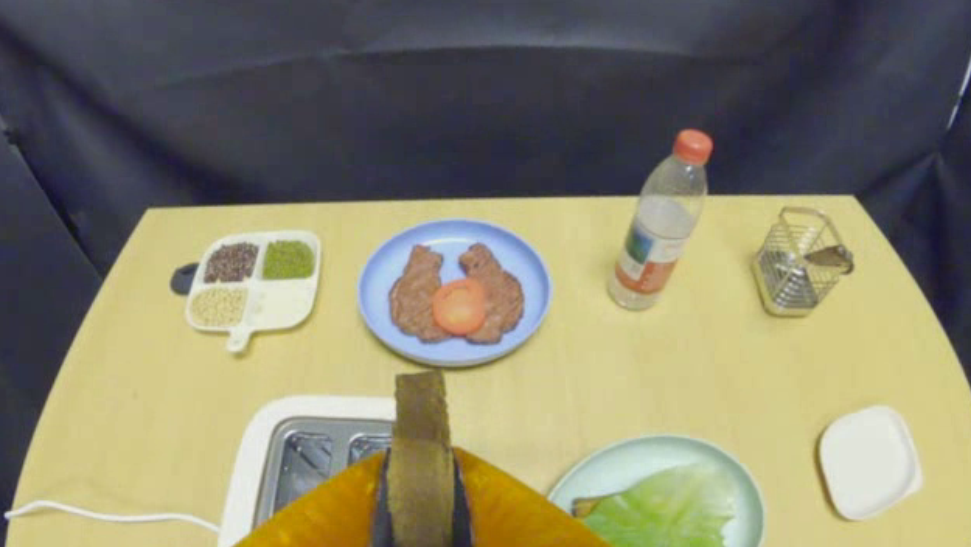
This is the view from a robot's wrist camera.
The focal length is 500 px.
estimated width of the blue round plate near 448,236	200mm
the blue round plate near 448,236 vs the orange cap closest	the orange cap
the green lettuce leaf range from camera	307mm
point-to-point distance the blue round plate near 448,236–the green lettuce leaf near 661,519	412mm
